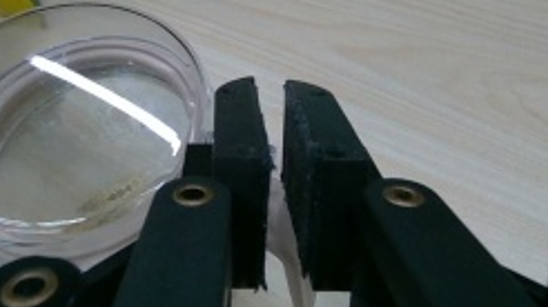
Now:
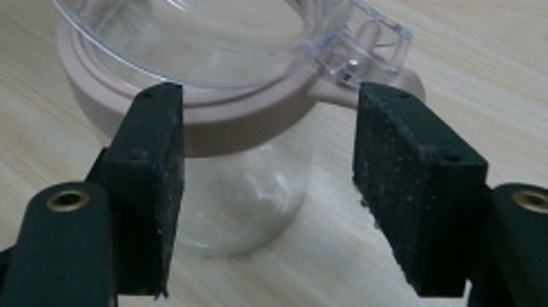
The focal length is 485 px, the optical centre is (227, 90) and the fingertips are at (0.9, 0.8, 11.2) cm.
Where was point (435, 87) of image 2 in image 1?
[373, 146]
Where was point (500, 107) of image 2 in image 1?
[437, 162]
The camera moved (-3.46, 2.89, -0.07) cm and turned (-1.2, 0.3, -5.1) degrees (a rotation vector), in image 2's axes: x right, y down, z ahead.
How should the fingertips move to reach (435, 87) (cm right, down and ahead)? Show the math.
Same point in image 1: (373, 146)
Lens distortion: small
Without the rotation = (373, 146) rotated by (1.2, -0.3, 5.1) degrees = (365, 148)
Parallax in x = 365 - 435 = -70 px
Pixels from centre = 365 - 227 = 138 px
Depth = (focal length * move right - pixels from centre * move ahead) / parallax = (485 * (-3.46) - 138 * (-0.07)) / (-70) = (-1678.1 - (-9.66)) / (-70) = -1668.44 / (-70) = 23.8 cm
Right of the camera = (x - centre x) * depth / focal length = (435 - 227) * 23.8 / 485 = 10.2 cm
Down from the camera = (y - centre y) * depth / focal length = (87 - 90) * 23.8 / 485 = -0.1 cm
Offset = (right, down, depth) - fingertips = (10.2, -0.1, 23.8) - (0.9, 0.8, 11.2) = (9.3, -0.9, 12.6) cm
If I closed now, would that point be between the fingertips? no
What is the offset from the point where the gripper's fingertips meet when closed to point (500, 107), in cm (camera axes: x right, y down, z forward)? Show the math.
Same point in image 1: (437, 162)
Lens distortion: small
Without the rotation = (437, 162) rotated by (1.2, -0.3, 5.1) degrees = (427, 170)
Parallax in x = 427 - 500 = -73 px
Pixels from centre = 427 - 227 = 200 px
Depth = (focal length * move right - pixels from centre * move ahead) / parallax = (485 * (-3.46) - 200 * (-0.07)) / (-73) = (-1678.1 - (-14)) / (-73) = -1664.1 / (-73) = 22.8 cm
Right of the camera = (x - centre x) * depth / focal length = (500 - 227) * 22.8 / 485 = 12.8 cm
Down from the camera = (y - centre y) * depth / focal length = (107 - 90) * 22.8 / 485 = 0.8 cm
Offset = (right, down, depth) - fingertips = (12.8, 0.8, 22.8) - (0.9, 0.8, 11.2) = (11.9, 0.0, 11.6) cm
If I closed now, would that point be between the fingertips? no
